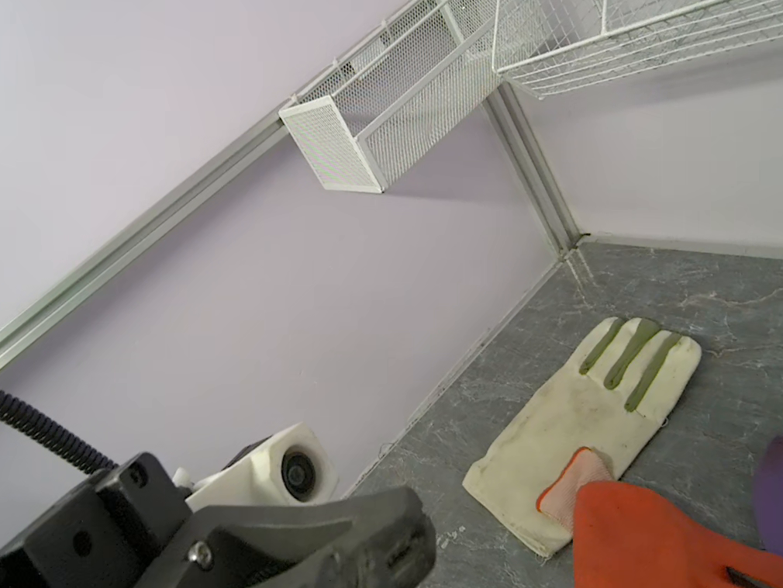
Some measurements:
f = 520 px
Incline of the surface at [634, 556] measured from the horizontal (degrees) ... 4
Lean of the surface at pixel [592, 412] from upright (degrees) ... 85
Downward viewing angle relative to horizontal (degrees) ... 25
